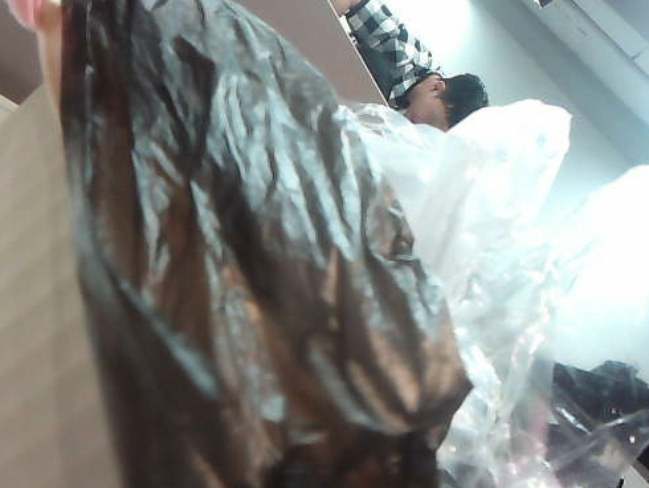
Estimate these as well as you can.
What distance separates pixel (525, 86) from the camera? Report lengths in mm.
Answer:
Around 5076 millimeters.
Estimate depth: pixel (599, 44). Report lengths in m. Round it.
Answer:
Around 4.76 meters.
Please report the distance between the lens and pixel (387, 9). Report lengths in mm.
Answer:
Around 2110 millimeters.
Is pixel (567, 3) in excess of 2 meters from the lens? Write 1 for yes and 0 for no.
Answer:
1
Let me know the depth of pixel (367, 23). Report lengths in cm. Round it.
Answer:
Around 210 centimeters.
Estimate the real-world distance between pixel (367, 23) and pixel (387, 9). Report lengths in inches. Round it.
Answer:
Around 3 inches.
